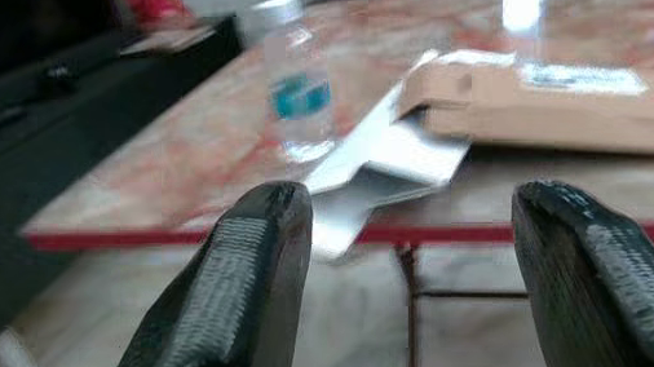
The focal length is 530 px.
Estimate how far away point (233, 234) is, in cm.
7.1
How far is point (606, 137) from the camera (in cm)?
35.9
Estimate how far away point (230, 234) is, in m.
0.071
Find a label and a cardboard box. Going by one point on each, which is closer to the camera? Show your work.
Label: pixel (582, 80), depth ≈ 43.2 cm
Cardboard box: pixel (579, 109), depth ≈ 37.4 cm
Depths: 37.4 < 43.2
Answer: cardboard box
